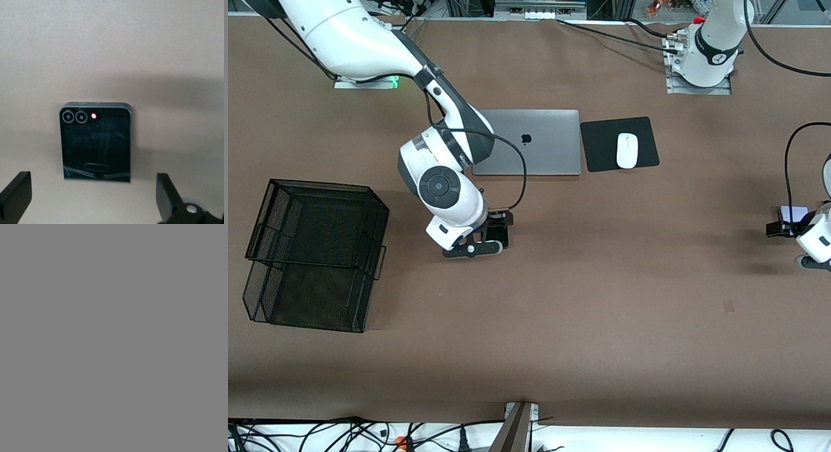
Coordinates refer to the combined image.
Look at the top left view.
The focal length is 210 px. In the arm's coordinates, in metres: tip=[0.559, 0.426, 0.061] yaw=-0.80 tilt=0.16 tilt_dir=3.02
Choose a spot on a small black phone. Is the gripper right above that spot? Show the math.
Small black phone: pixel (95, 141)
Spot straight below the gripper: (104, 148)
Gap right in the image ≈ -0.009 m
Gap up in the image ≈ 0.008 m
Image right, in the arm's axes = (cos(yaw), sin(yaw)) = (cos(-0.80), sin(-0.80)) = (0.697, -0.717)
Image up, in the arm's axes = (-sin(yaw), cos(yaw)) = (0.717, 0.697)
Move = gap right × image right + gap up × image up = -0.009 × (0.697, -0.717) + 0.008 × (0.717, 0.697) = (-0.001, 0.012) m
Goal = tip + move = (0.559, 0.426) + (-0.001, 0.012) = (0.558, 0.438) m
Distance to move = √((-0.001)² + 0.012²) = 0.012 m
Lined up (within 0.02 m)? 0.012 < 0.02, so yes
